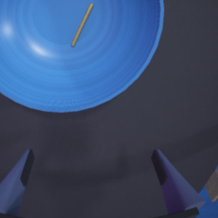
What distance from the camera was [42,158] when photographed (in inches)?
10.66

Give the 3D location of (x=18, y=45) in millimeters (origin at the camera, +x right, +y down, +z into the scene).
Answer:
(-99, -71, 158)

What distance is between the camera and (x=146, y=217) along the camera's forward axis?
0.426 m

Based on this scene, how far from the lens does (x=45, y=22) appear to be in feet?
0.520

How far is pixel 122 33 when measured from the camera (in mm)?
157

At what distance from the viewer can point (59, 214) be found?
395 millimetres

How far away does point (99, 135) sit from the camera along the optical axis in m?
0.248

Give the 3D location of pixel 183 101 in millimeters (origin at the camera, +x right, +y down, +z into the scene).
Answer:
(109, -9, 227)

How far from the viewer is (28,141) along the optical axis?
0.816 feet

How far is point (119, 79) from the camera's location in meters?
0.151

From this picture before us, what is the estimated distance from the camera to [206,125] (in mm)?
255
